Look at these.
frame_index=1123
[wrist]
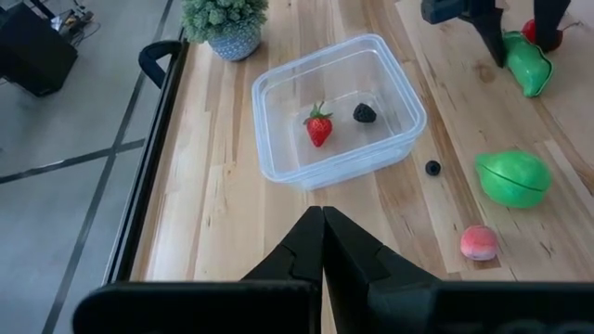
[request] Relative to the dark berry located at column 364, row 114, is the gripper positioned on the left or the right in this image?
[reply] left
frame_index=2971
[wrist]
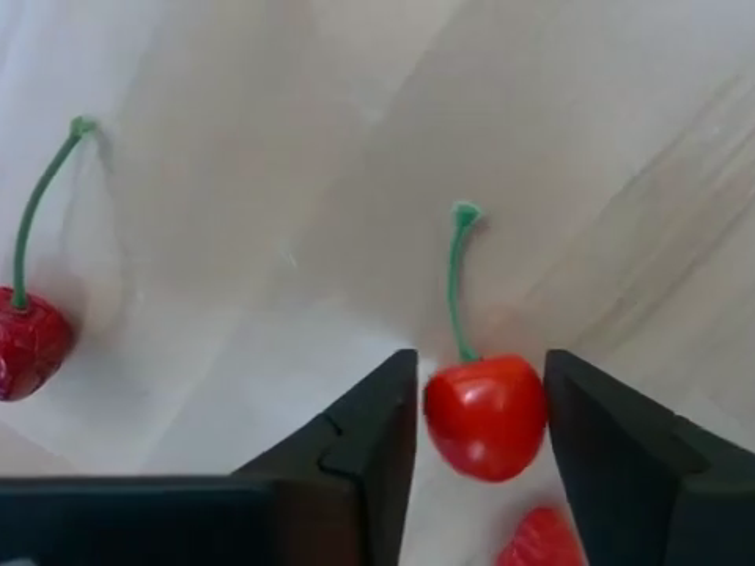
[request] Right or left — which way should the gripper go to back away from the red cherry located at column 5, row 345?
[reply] right
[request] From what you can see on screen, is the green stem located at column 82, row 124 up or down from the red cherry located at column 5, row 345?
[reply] up
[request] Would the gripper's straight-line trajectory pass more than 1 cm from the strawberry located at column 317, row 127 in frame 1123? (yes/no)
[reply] Yes
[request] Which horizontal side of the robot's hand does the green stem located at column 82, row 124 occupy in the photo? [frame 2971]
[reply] left
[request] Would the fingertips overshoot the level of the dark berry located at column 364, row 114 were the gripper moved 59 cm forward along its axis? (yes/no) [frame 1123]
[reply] Yes
